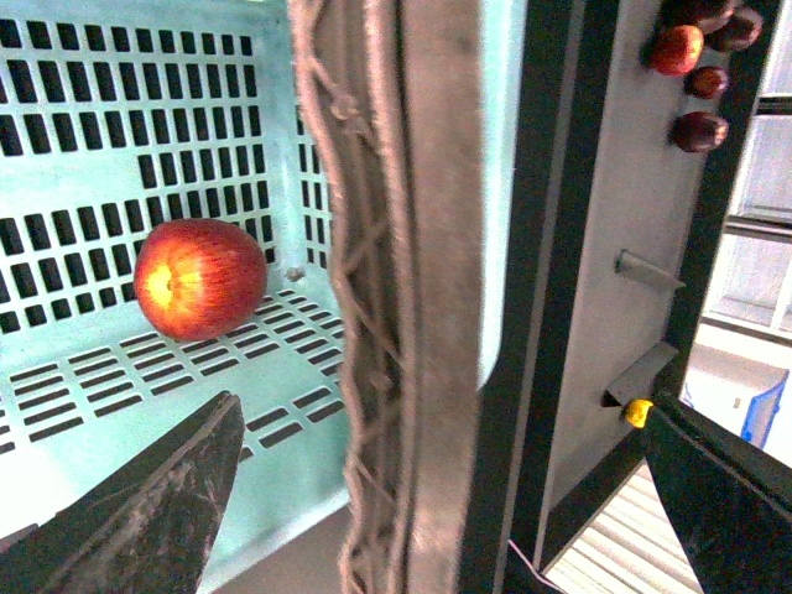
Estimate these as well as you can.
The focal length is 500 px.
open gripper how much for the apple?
The apple: about 8.2 cm.
